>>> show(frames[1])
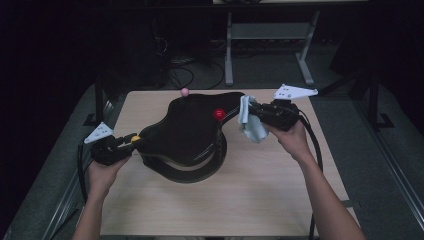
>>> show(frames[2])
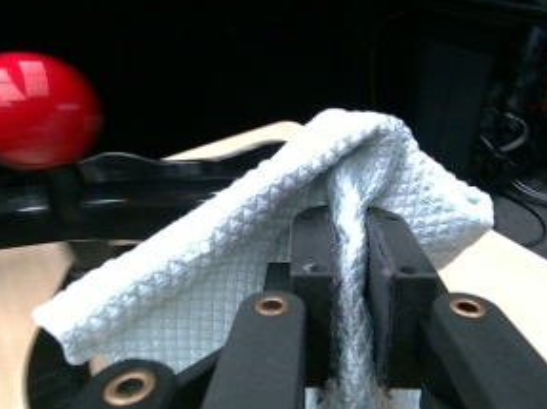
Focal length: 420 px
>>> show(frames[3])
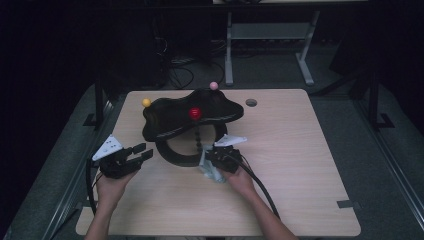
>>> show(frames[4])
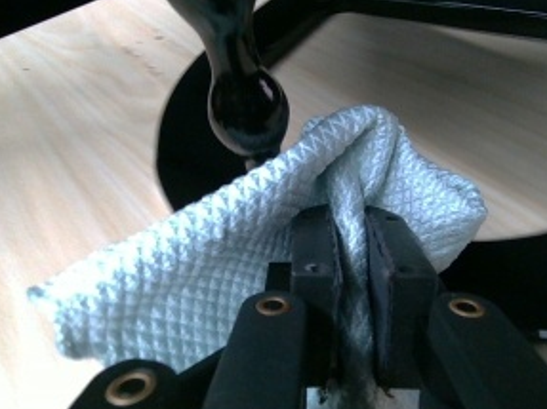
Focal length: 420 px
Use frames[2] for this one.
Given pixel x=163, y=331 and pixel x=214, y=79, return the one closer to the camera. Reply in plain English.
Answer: I'd say pixel x=163, y=331.
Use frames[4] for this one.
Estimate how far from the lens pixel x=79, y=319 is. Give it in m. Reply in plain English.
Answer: 0.093 meters, roughly.
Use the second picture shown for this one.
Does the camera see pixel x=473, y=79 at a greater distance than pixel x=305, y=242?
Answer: Yes.
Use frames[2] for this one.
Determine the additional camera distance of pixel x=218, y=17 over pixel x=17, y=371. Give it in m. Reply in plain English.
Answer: Pixel x=218, y=17 is 0.752 meters farther back.
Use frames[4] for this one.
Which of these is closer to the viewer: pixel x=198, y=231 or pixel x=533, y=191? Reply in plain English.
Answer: Pixel x=198, y=231 is closer.
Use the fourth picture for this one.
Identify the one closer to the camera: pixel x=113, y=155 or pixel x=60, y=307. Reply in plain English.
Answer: I'd say pixel x=60, y=307.
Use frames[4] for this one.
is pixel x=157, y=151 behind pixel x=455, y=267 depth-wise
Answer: Yes.
